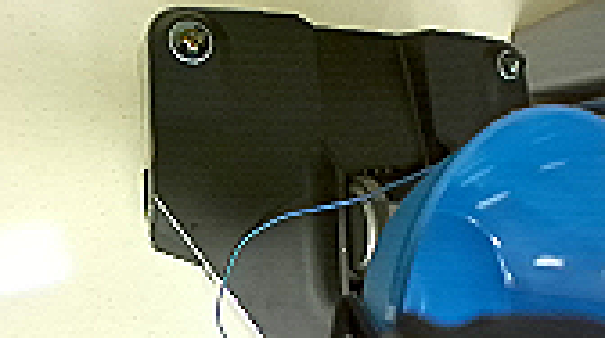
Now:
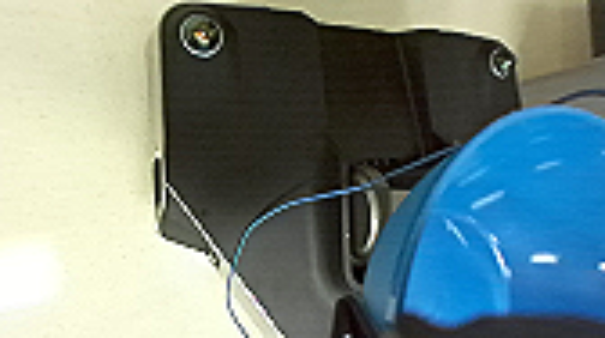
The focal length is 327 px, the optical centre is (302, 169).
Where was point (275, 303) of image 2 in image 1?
[268, 322]
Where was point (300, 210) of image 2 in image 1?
[293, 224]
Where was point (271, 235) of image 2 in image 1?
[264, 250]
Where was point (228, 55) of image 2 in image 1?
[218, 62]
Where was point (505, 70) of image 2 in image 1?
[514, 71]
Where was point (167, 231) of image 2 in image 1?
[158, 242]
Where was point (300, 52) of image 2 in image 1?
[295, 57]
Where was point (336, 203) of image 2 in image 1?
[332, 215]
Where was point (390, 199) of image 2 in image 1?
[387, 212]
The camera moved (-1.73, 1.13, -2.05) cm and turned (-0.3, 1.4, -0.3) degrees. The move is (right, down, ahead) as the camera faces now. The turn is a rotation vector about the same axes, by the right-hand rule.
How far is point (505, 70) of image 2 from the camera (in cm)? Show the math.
Same point in image 1: (514, 71)
Lens distortion: small
With the camera's turn undone = (514, 71) rotated by (0.3, -1.4, 0.3) degrees = (504, 72)
Disparity in y = 72 - 70 = 2 px, too small to triangulate
Estimated depth ≈ 61.1 cm
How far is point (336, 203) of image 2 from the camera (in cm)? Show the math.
Same point in image 1: (332, 215)
Lens distortion: small
With the camera's turn undone = (332, 215) rotated by (0.3, -1.4, 0.3) degrees = (324, 213)
Disparity in x = 324 - 336 = -12 px
Pixels from centre = 324 - 302 = 22 px
Depth = (focal length × move right - pixels from centre × move ahead) / disparity = (327 × (-1.73) - 22 × (-2.05)) / (-12) = (-565.71 - (-45.1)) / (-12) = -520.61 / (-12) = 43.4 cm
